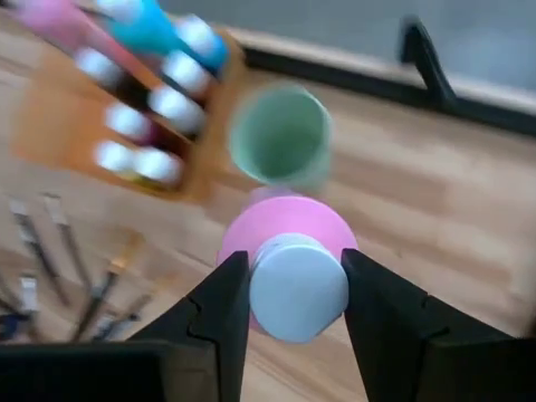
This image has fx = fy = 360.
the white cap at (x=170, y=104) width: 25 millimeters
the white cap at (x=170, y=104) depth from viewpoint: 327 millimeters
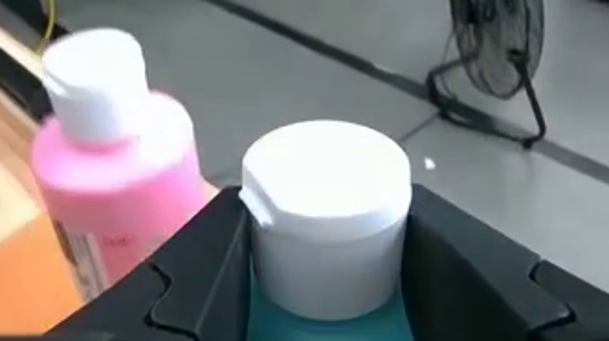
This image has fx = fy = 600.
the white cap at (x=92, y=65) depth from viewpoint: 164 millimeters
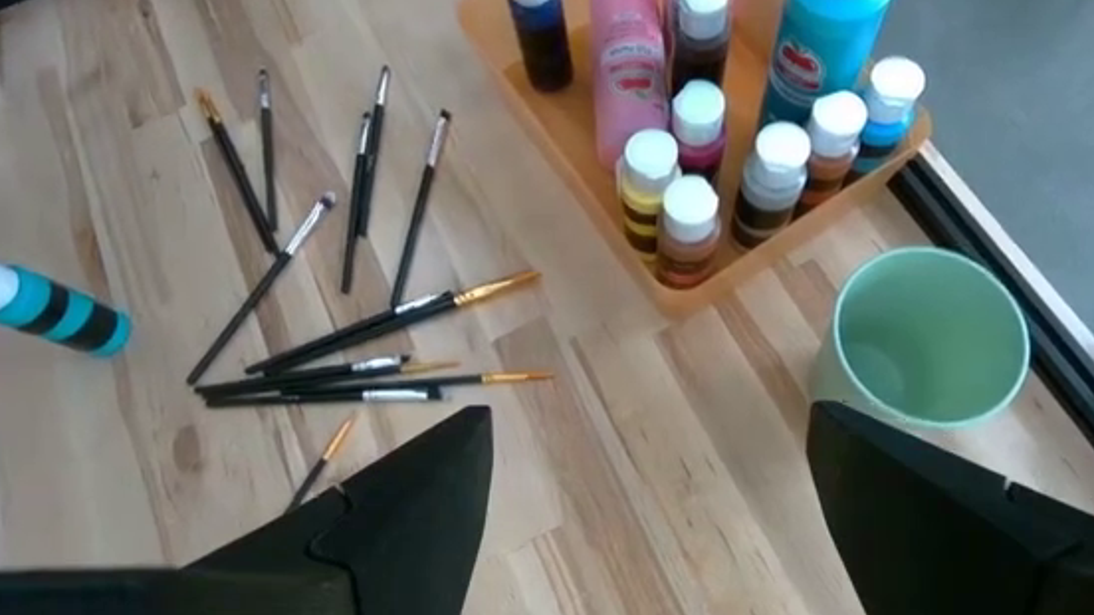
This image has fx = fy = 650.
the white cap at (x=700, y=98) depth from viewpoint: 333 millimeters
